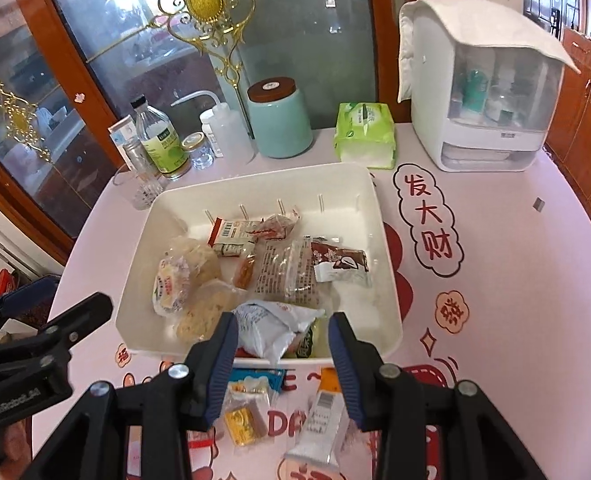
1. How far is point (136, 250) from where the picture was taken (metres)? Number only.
0.322
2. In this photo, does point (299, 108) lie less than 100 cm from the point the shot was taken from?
Yes.
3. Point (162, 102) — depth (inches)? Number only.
19.5
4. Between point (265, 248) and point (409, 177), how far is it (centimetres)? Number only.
27.3
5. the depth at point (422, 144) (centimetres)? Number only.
44.8
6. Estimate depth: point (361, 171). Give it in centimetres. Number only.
33.8
